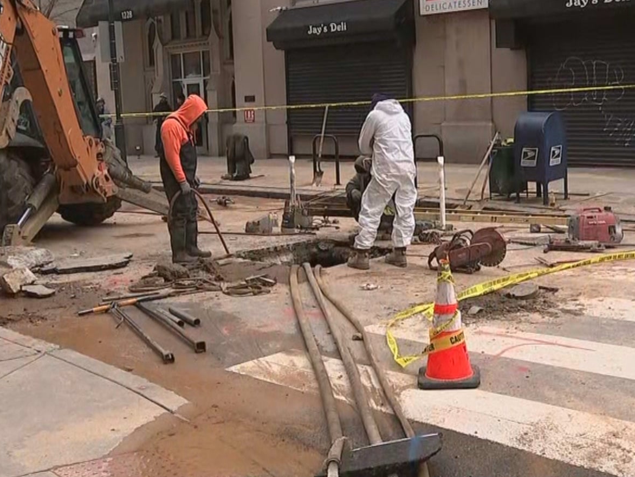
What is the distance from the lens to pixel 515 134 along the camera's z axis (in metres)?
13.7

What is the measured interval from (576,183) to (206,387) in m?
12.1

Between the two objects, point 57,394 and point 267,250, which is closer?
point 57,394

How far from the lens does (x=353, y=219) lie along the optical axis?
13.5m

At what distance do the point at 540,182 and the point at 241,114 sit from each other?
1462cm

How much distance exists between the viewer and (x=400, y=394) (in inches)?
224

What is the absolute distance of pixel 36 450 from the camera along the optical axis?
491cm

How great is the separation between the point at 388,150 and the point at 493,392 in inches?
177

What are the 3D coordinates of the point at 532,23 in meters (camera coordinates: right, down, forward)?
(4.67, -4.65, 19.68)

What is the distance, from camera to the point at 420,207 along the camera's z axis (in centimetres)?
1468

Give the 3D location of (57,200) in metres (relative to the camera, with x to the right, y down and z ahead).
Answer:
(-3.62, -0.53, 12.47)

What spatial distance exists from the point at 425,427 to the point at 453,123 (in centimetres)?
1689

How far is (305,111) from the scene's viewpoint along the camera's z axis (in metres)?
25.1

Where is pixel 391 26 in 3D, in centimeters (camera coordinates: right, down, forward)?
(178, -505, 2162)

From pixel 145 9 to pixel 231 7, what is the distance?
2.69 metres

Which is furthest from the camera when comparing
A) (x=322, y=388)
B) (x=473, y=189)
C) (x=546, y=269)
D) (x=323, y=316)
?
(x=473, y=189)

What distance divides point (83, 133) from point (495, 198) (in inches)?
256

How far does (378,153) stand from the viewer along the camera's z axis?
32.0ft

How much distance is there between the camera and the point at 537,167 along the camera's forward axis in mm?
13540

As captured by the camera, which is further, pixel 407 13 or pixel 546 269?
pixel 407 13

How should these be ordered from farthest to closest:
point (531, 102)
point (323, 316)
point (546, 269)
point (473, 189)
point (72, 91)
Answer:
point (531, 102), point (473, 189), point (72, 91), point (546, 269), point (323, 316)

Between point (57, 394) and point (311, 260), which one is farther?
point (311, 260)

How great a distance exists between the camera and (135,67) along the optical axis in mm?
30506
